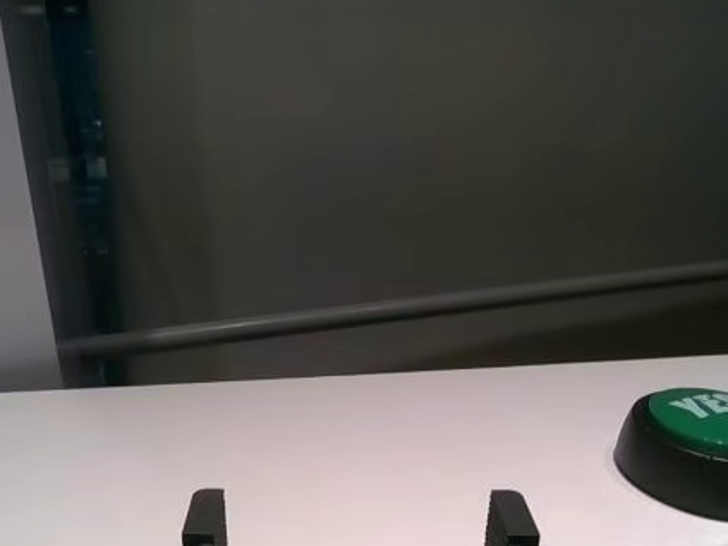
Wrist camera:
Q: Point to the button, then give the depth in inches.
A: (706, 430), 12.8 inches
